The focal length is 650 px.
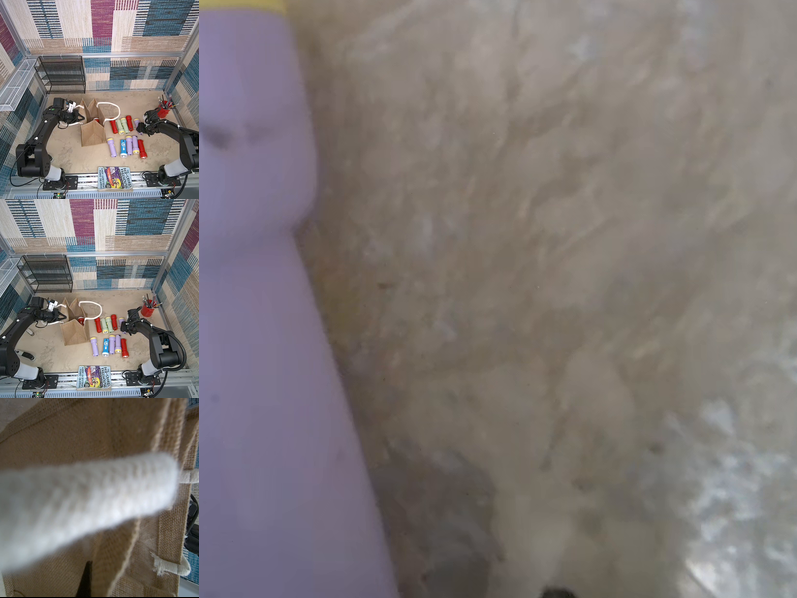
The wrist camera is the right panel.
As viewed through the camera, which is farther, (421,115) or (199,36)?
(421,115)

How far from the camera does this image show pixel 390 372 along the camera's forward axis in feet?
0.332

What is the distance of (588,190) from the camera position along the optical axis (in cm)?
9.6

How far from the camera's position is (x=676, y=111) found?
0.310ft

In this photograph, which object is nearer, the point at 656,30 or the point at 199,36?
the point at 199,36

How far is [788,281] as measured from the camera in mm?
99

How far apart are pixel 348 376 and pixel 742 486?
0.058 metres

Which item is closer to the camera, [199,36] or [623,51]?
[199,36]

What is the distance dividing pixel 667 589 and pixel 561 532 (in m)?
0.017

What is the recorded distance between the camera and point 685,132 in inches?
3.74

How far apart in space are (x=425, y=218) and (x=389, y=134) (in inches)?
0.50

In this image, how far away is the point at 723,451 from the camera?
4.06 inches

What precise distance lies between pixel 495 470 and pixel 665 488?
2.4cm

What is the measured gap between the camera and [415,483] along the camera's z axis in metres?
0.104

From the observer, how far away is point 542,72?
0.093 m

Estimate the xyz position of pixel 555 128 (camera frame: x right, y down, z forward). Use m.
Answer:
(0.007, -0.022, 0.095)

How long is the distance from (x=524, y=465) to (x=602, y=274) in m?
0.029

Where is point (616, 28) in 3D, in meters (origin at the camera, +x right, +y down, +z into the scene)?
(0.015, -0.034, 0.093)

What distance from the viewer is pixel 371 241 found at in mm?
98

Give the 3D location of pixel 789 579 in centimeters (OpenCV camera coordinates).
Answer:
(3.9, 3.7, 10.7)

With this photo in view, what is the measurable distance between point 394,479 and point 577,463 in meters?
0.028
